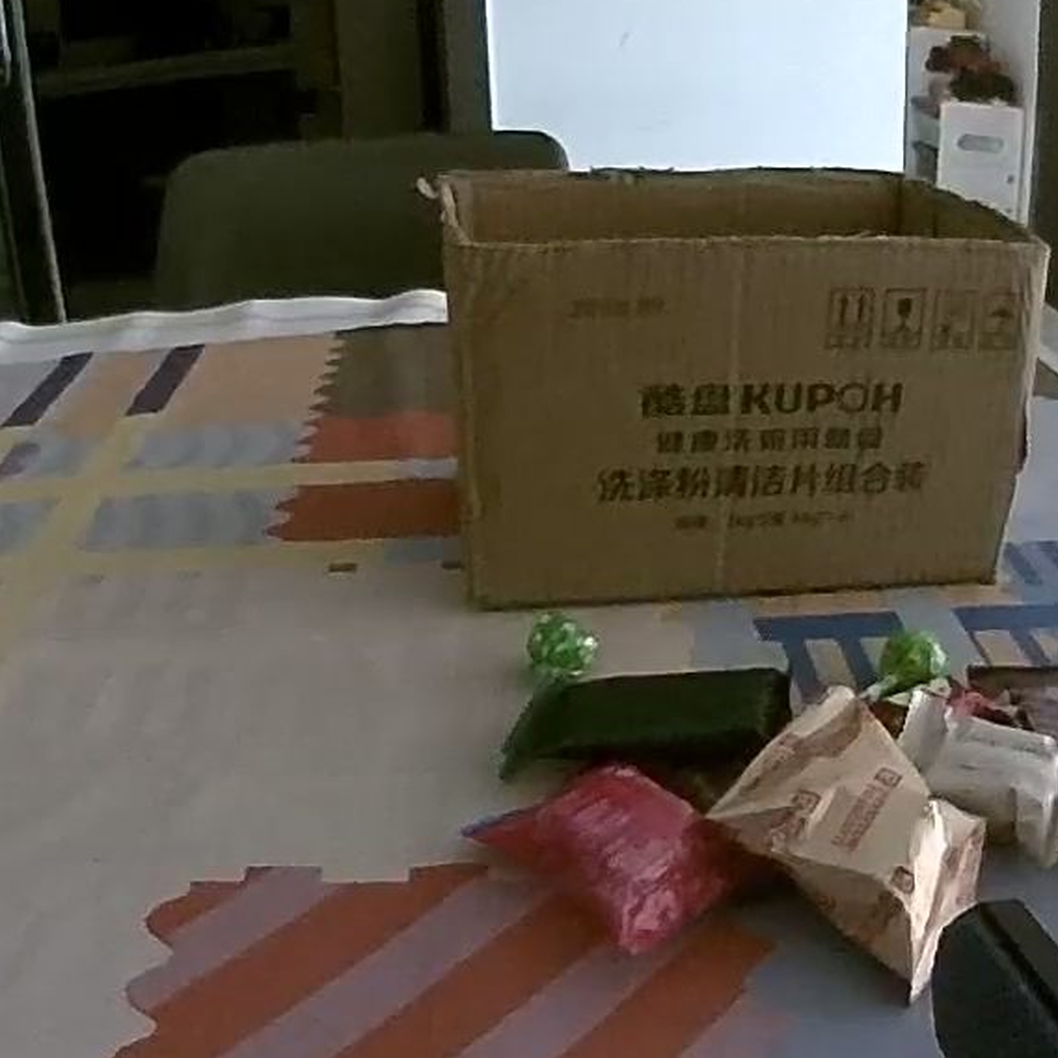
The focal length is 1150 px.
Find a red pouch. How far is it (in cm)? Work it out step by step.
Position in the image: (624, 855)
Endpoints: (571, 902), (657, 782)
Apparent size = √((657 − 571)² + (902 − 782)²) = 148 px
Physical size ≈ 4.2 cm
Depth = focal length × physical size ÷ apparent size = 1150 × 4.2 ÷ 148 = 32.6 cm
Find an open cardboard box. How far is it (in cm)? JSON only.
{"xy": [736, 408], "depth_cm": 41.8}
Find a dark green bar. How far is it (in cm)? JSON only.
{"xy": [643, 716], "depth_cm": 36.4}
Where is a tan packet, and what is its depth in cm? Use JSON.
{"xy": [857, 827], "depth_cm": 29.1}
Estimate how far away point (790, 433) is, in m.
0.423
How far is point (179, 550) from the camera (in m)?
0.530
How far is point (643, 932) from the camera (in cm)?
29.3
